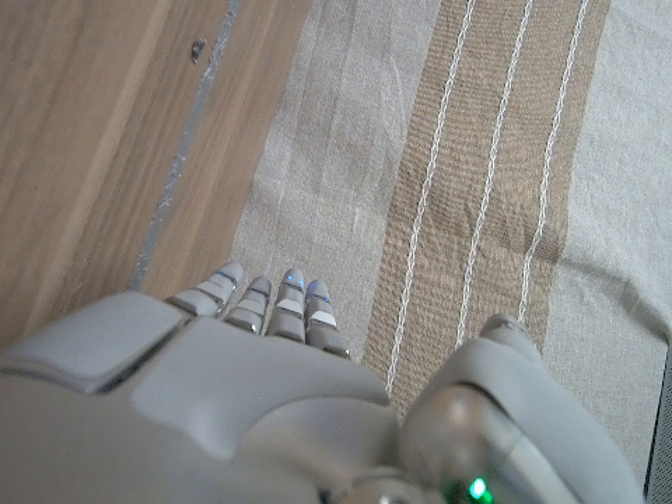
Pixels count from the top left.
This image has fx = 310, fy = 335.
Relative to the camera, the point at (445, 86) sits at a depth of 56.9 centimetres.
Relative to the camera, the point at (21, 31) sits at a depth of 10.9 centimetres.
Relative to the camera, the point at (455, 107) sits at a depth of 56.7 centimetres.
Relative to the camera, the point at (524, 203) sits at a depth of 56.1 centimetres.
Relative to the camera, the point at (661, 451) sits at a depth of 61.5 centimetres.
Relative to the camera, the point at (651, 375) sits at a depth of 57.9 centimetres.
